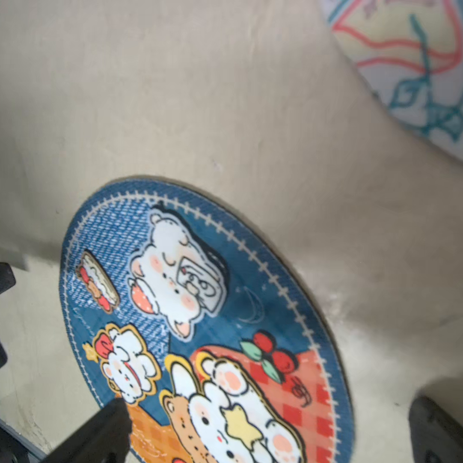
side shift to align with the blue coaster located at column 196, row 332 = left: 3.6 cm
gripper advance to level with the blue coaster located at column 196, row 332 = 4.4 cm
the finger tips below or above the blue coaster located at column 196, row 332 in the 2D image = below
